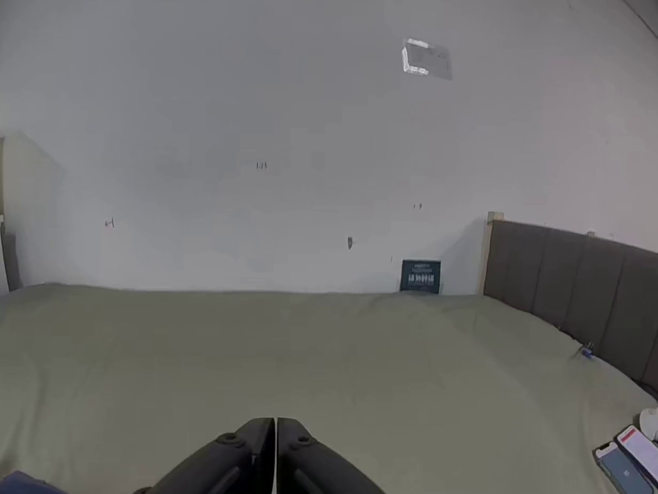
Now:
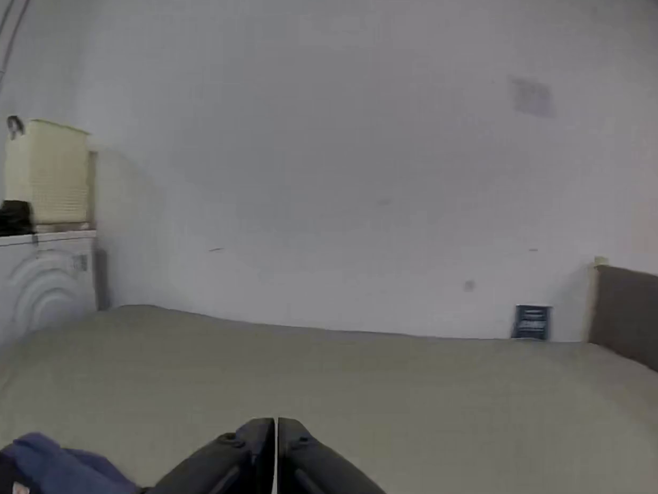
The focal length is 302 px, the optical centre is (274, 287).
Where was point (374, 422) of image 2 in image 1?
[205, 366]
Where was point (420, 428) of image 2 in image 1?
[246, 371]
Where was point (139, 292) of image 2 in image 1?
[43, 270]
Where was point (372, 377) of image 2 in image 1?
[224, 329]
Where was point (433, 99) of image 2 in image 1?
[310, 68]
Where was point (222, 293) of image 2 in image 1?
[116, 264]
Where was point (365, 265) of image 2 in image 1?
[241, 229]
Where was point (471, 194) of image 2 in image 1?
[344, 156]
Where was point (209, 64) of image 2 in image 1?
[103, 47]
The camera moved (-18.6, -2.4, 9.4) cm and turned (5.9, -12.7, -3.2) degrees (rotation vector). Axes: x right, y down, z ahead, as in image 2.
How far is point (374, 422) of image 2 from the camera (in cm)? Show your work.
In image 1: (205, 366)
Lens distortion: too large to triangulate
Depth by eye ≈ 46.1 cm
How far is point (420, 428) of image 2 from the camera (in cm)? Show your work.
In image 1: (246, 371)
Lens distortion: too large to triangulate
Depth by eye ≈ 43.1 cm
